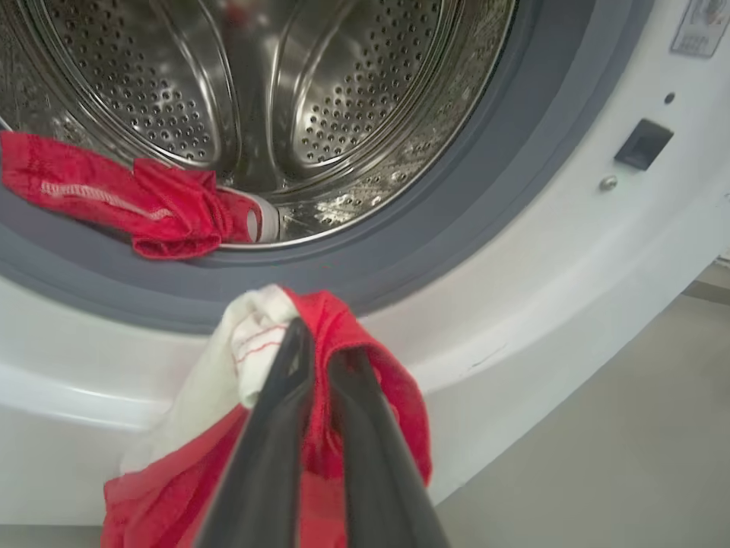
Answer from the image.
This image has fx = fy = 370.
1. I want to know how far the surface at column 530, row 405 is from the camera.
About 32 centimetres.
2. How far is the surface at column 546, row 466 from me, looking through this camera?
About 63 centimetres.
3. In this picture, how far from the camera is the surface at column 656, row 204?
About 22 centimetres.
